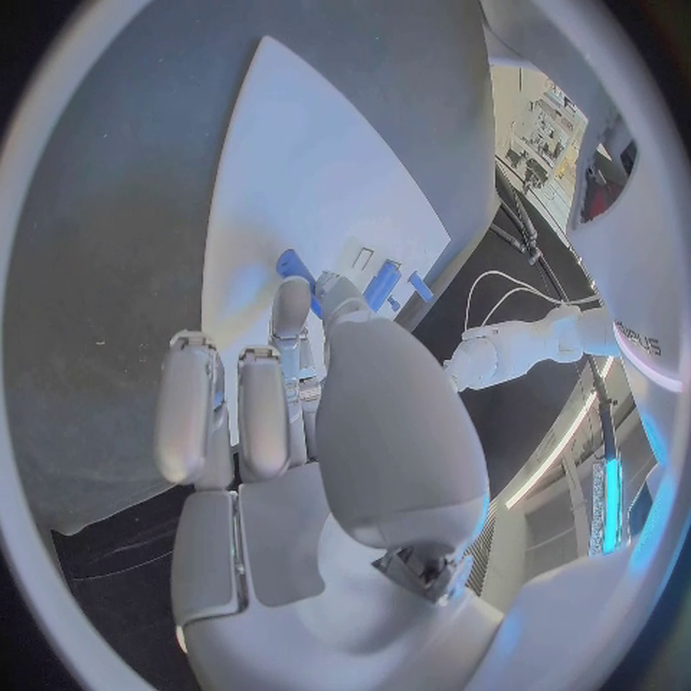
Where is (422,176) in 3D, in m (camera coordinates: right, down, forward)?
(0.082, -0.133, 0.154)

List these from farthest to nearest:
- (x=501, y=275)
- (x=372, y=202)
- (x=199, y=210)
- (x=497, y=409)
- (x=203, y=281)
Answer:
(x=497, y=409) → (x=501, y=275) → (x=372, y=202) → (x=203, y=281) → (x=199, y=210)

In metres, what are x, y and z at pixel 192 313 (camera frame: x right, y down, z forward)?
(-0.095, -0.017, 0.104)

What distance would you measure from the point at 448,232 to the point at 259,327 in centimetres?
33.4

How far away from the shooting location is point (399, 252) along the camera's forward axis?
22.5cm

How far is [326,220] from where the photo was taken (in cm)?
12.6

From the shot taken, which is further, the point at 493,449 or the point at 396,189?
the point at 493,449

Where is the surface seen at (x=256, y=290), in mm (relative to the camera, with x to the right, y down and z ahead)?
(-58, -31, 128)

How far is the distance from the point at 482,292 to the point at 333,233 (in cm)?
74.1

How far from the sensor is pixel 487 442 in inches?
32.92

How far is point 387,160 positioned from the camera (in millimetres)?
118

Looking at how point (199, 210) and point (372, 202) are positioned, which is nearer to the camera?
point (199, 210)

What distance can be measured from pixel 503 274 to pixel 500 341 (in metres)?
0.392

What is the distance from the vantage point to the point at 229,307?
12.0 cm

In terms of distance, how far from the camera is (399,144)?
113 mm

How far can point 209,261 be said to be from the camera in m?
0.090

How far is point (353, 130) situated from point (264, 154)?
0.055 metres

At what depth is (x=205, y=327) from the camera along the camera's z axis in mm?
115

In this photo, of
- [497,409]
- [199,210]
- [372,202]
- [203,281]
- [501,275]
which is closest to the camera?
[199,210]

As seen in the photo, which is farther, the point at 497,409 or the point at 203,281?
the point at 497,409

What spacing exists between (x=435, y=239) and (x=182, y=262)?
32.6 cm

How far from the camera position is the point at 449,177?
183 mm

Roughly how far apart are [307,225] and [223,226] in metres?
0.054
